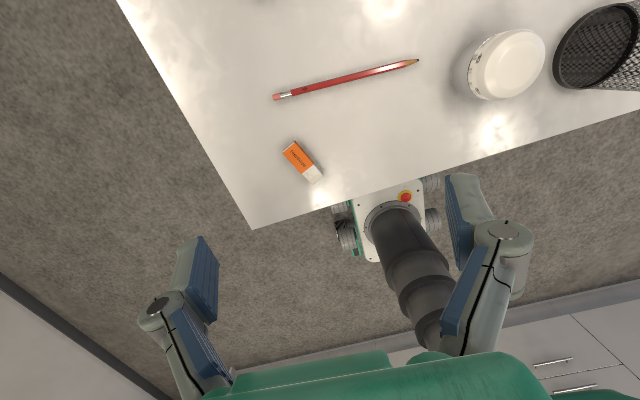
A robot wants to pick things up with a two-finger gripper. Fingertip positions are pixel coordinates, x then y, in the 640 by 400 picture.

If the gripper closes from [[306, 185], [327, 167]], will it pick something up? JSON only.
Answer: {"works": true}

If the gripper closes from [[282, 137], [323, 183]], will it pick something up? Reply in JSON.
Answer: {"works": true}

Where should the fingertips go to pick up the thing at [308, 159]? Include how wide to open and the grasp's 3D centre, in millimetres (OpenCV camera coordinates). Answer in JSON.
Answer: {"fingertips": [[291, 172], [316, 151]], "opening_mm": 46, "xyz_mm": [-23, -52, 325]}

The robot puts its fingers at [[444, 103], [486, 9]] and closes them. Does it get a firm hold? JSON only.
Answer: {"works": false, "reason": "slips"}

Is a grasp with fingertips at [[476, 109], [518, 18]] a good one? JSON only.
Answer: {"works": true}

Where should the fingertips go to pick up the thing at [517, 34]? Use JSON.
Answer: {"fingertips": [[482, 108], [506, 19]]}

